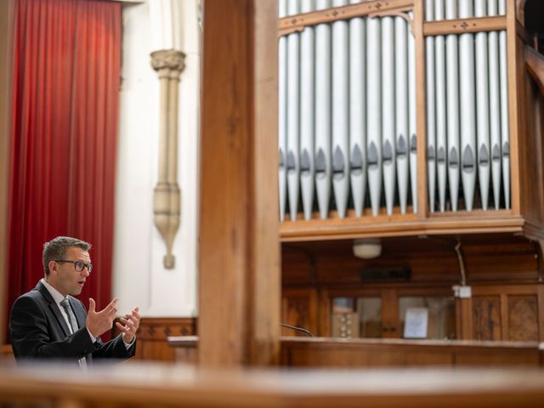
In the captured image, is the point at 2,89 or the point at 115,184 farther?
the point at 115,184

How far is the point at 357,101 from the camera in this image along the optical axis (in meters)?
6.50

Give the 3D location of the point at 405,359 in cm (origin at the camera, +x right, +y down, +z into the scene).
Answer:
(43, 50, 282)

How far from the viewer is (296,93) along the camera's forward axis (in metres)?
6.74

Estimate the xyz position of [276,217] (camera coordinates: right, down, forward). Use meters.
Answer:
(0.02, 0.04, 2.82)

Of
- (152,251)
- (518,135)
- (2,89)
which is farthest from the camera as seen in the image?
(152,251)

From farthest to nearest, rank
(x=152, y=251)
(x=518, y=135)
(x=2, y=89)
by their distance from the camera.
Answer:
(x=152, y=251) → (x=518, y=135) → (x=2, y=89)

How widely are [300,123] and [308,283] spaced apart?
4.47ft

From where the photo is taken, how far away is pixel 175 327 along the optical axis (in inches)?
272

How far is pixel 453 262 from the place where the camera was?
21.8 ft

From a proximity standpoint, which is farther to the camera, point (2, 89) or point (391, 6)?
point (391, 6)

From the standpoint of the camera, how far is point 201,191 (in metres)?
2.70

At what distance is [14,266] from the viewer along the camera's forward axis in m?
6.66

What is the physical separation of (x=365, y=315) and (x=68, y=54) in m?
3.23

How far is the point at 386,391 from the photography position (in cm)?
160

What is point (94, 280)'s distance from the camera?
704 centimetres

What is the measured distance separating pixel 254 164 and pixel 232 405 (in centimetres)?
117

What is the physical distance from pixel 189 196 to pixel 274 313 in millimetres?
4446

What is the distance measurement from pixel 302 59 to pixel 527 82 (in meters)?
1.69

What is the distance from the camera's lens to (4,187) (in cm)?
270

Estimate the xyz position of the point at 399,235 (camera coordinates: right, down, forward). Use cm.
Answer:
(90, 22, 613)

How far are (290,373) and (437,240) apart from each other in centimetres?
466
